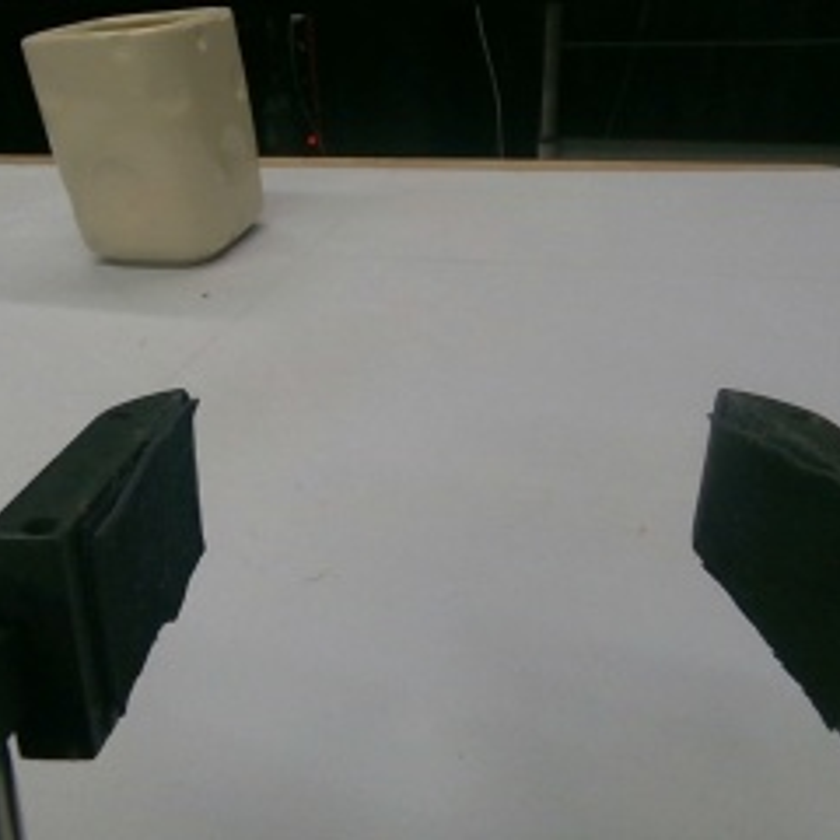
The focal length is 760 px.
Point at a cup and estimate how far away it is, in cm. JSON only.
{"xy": [138, 75], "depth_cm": 32.8}
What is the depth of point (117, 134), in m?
0.344
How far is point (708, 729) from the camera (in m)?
0.152
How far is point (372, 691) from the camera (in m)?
0.166
